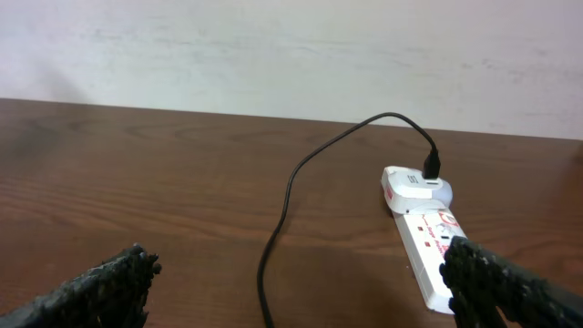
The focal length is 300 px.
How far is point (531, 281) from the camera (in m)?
0.07
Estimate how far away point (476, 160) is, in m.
0.49
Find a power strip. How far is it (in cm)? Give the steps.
Location: (417, 197)
Endpoints: (404, 246), (459, 225)
Apparent size = sqrt((459 - 404)**2 + (246 - 225)**2) = 59 px
Actual size ~ 6.6 cm
Distance from the camera = focal length * actual size / apparent size = 300 * 6.6 / 59 = 33.6 cm
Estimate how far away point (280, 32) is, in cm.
53.1
